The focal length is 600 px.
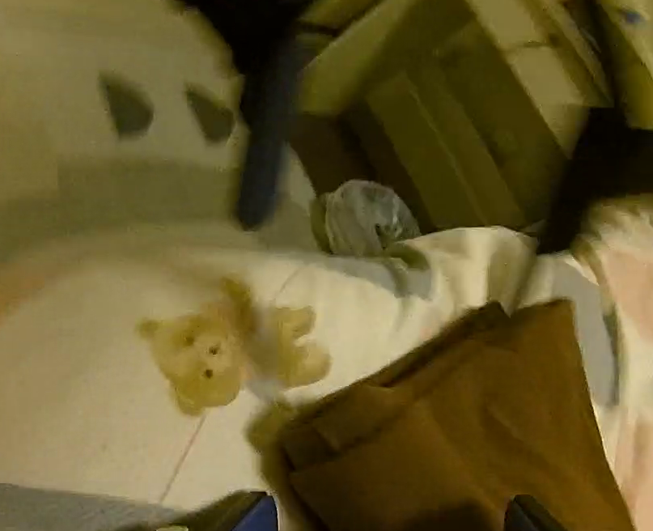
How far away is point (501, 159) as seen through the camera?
1442 mm

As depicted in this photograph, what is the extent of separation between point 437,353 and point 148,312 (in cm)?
13.4

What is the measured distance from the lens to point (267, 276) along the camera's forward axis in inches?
8.67

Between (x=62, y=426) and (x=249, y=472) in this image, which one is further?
(x=249, y=472)

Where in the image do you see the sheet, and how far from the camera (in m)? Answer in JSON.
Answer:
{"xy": [31, 406], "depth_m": 0.132}

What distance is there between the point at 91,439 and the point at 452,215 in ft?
4.574

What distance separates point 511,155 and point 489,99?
15.7cm

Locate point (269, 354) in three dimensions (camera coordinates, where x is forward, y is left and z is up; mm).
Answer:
(197, 19, -29)

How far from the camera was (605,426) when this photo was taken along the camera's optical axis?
0.423m

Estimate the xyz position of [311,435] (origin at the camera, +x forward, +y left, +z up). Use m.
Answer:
(0.178, 0.005, -0.051)

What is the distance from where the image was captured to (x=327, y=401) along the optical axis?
0.202m

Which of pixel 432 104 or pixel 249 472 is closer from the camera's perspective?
pixel 249 472

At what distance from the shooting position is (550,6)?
108.2 centimetres

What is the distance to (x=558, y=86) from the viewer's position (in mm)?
1049

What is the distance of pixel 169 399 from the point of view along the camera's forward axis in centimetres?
16.1

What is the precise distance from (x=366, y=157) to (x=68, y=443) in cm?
158.6

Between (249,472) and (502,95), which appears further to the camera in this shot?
(502,95)

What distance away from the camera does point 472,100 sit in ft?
4.856

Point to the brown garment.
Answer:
(460, 471)
